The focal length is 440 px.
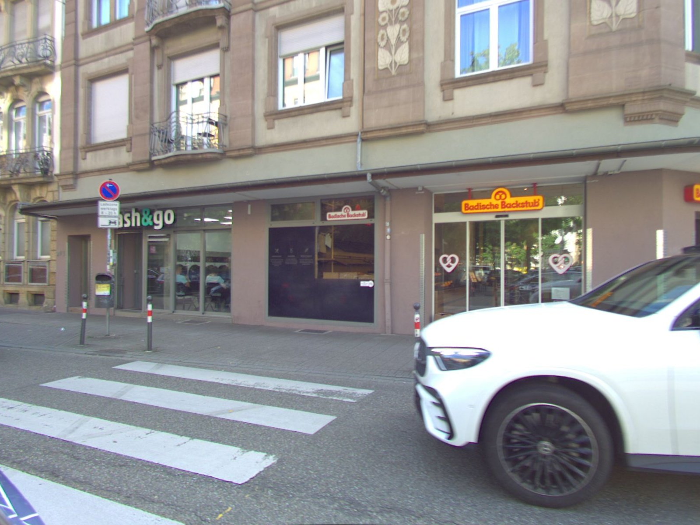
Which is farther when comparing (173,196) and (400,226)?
(173,196)

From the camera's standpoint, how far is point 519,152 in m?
8.18

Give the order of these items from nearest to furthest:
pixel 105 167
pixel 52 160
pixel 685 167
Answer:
pixel 685 167 → pixel 105 167 → pixel 52 160

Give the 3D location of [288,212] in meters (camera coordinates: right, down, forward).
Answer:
(-1.68, -1.31, 11.79)

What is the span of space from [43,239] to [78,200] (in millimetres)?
4919

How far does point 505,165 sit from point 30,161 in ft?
50.7

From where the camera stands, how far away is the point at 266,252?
10.3m

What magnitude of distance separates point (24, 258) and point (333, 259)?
11657 millimetres

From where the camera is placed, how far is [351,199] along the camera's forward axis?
9.23 metres

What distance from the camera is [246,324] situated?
415 inches

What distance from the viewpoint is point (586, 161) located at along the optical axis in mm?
6890

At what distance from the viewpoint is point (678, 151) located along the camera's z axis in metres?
6.27

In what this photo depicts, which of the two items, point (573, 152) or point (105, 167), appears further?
point (105, 167)

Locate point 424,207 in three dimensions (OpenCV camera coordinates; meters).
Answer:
(1.48, -1.07, 8.76)

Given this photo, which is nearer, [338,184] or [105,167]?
[338,184]

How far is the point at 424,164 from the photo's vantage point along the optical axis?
754 centimetres

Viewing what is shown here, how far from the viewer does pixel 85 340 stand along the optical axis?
27.3ft

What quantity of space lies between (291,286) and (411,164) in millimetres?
4112

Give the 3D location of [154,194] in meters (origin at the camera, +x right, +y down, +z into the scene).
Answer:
(-4.65, -1.57, 10.28)

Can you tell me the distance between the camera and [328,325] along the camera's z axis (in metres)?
9.60

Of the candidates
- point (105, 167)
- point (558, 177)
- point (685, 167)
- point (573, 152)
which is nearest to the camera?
point (573, 152)

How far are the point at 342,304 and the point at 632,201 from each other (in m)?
5.61

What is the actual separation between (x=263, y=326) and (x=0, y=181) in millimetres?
11328
